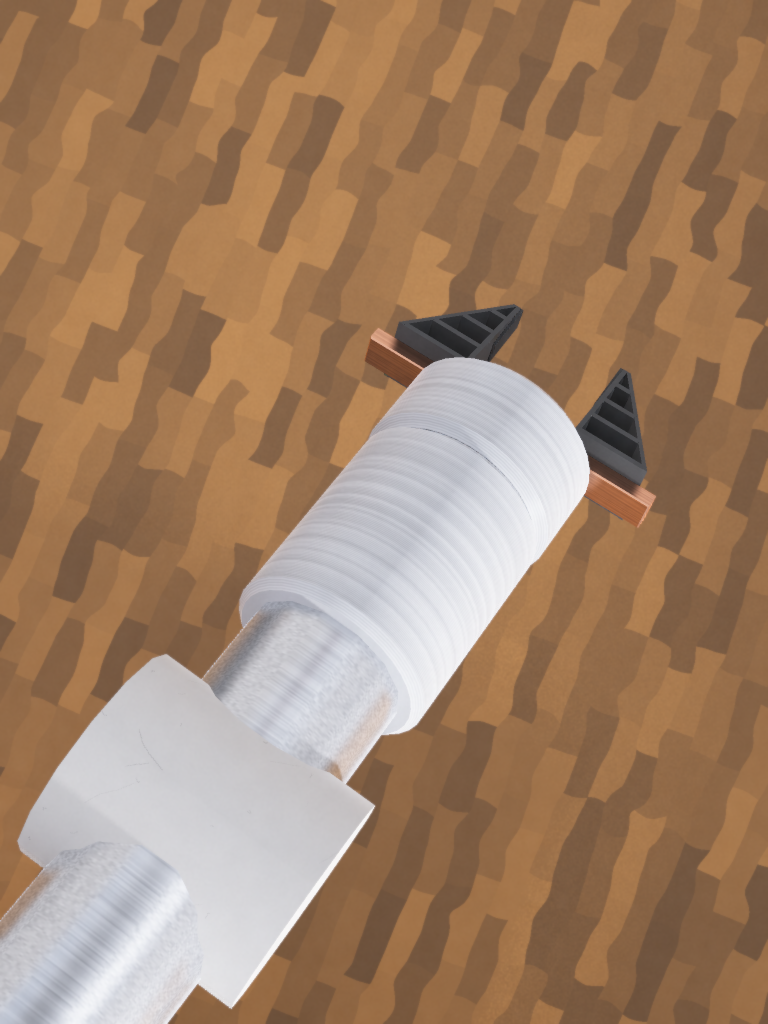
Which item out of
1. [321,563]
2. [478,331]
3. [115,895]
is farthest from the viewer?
[478,331]

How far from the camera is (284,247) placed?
159.5cm

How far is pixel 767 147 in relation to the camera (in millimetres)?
1612

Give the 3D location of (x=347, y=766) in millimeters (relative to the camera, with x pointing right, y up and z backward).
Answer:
(-11, -77, -569)

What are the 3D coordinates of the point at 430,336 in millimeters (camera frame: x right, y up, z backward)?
(17, 63, -672)

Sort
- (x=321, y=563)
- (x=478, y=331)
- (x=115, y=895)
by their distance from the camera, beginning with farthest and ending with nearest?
(x=478, y=331), (x=321, y=563), (x=115, y=895)

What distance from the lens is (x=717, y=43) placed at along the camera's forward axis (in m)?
1.630

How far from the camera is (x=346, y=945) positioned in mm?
1486

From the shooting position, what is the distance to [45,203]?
5.257 feet

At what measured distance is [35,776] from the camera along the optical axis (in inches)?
59.49

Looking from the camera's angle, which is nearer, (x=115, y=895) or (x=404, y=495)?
(x=115, y=895)

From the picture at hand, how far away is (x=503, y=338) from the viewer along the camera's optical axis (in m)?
0.680

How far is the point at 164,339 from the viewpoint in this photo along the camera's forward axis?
1580mm

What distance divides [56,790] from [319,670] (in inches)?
3.42

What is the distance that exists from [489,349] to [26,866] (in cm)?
94.9

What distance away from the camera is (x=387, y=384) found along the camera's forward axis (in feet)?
5.159

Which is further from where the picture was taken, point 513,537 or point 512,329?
point 512,329

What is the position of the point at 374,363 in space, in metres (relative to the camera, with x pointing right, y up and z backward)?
(-0.003, 0.053, -0.672)

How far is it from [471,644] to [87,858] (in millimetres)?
149

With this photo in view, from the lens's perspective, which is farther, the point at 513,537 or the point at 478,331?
the point at 478,331

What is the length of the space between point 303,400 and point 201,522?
0.438 feet

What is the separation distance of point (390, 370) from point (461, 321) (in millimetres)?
32

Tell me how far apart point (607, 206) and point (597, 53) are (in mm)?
140
